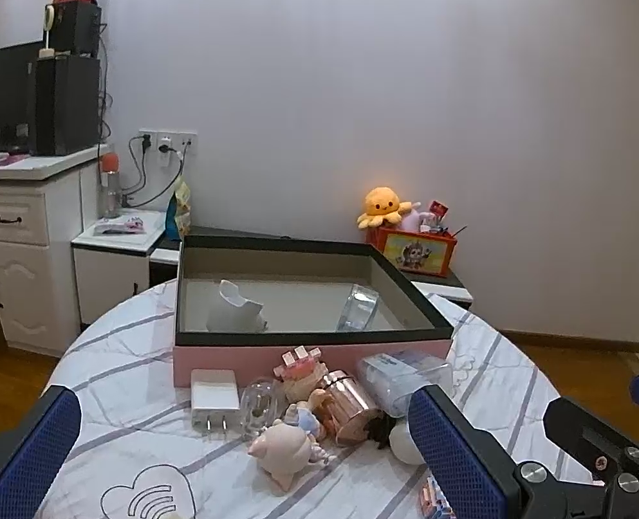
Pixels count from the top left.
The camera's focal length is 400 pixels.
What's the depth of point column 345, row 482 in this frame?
26.6 centimeters.
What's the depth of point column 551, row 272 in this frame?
183.6 centimeters.
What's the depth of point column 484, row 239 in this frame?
174.3 centimeters.
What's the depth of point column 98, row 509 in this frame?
19.1 centimeters.
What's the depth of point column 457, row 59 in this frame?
143.9 centimeters.
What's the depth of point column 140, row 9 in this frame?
124.7 centimeters.
